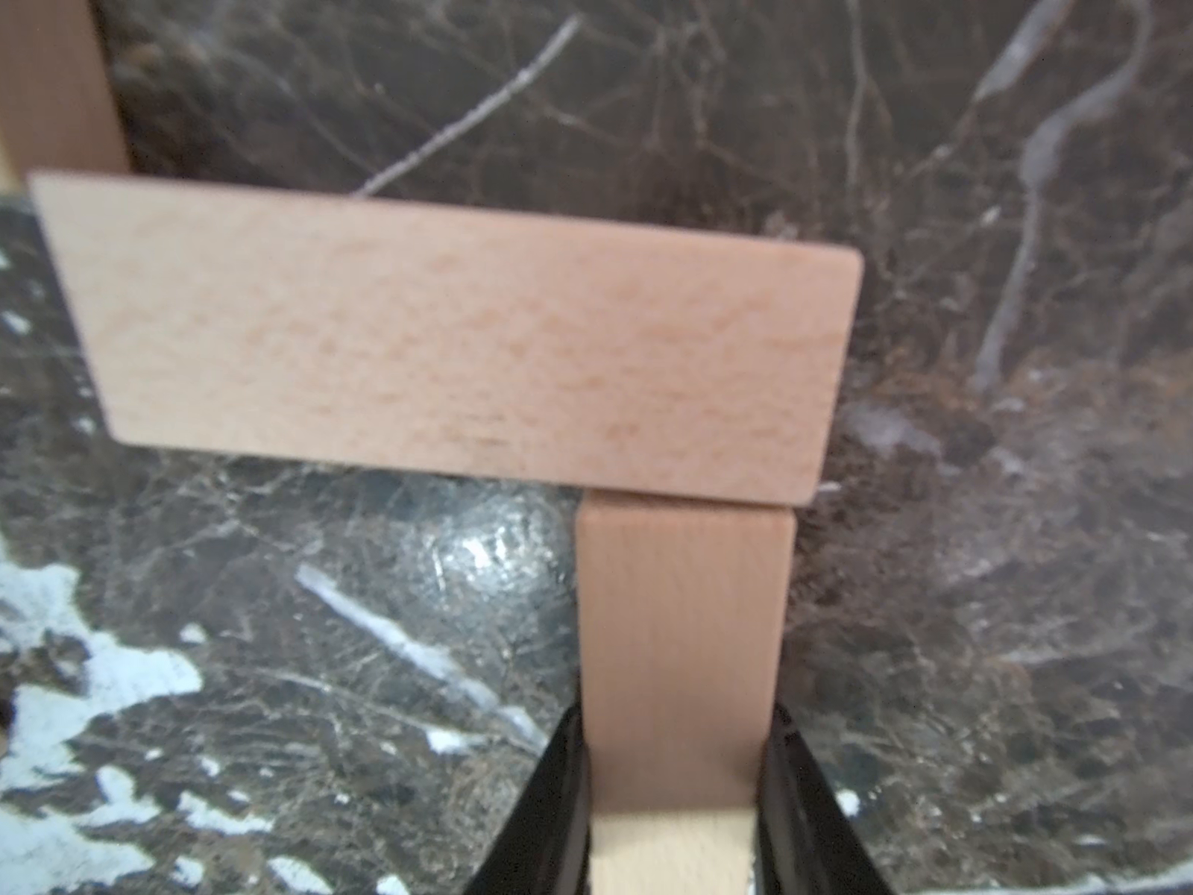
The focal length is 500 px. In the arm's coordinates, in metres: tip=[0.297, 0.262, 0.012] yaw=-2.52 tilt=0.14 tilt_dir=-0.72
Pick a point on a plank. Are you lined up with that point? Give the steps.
Plank: at (291, 324)
Where the gripper would land: (675, 735)
Gap right in the picture ≈ -0.044 m
Gap up in the picture ≈ 0.072 m
Picture right, in the arm's axes = (cos(yaw), sin(yaw)) = (cos(-2.52), sin(-2.52)) = (-0.813, -0.582)
Picture up, in the arm's axes = (-sin(yaw), cos(yaw)) = (0.582, -0.813)
Move = gap right × picture right + gap up × picture up = -0.044 × (-0.813, -0.582) + 0.072 × (0.582, -0.813) = (0.078, -0.033) m
Goal = tip + move = (0.297, 0.262) + (0.078, -0.033) = (0.375, 0.229) m
Distance to move = √(0.078² + (-0.033)²) = 0.085 m
Lined up (within 0.02 m)? 0.085 ≥ 0.02, so no
